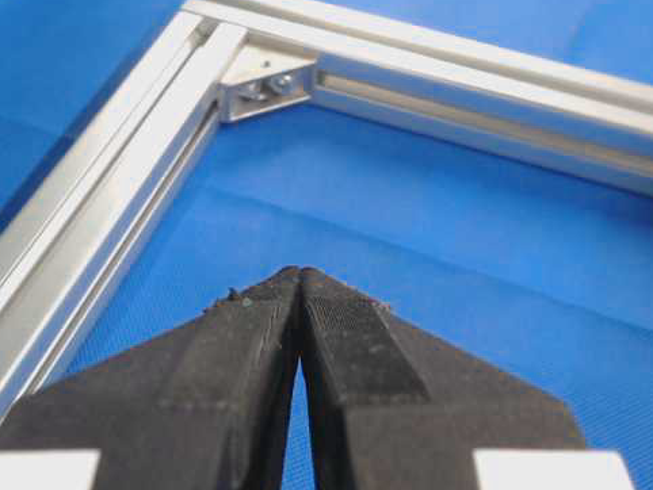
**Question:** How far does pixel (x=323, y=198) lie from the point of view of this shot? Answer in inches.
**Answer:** Approximately 12.4 in

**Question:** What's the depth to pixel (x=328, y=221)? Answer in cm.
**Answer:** Approximately 30.8 cm

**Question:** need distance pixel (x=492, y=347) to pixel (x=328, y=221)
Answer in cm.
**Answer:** Approximately 7.3 cm

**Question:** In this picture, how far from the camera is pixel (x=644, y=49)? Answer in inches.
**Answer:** Approximately 15.7 in

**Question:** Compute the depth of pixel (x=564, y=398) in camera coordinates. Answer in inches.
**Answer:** Approximately 10.6 in

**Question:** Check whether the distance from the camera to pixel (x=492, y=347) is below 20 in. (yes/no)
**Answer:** Yes

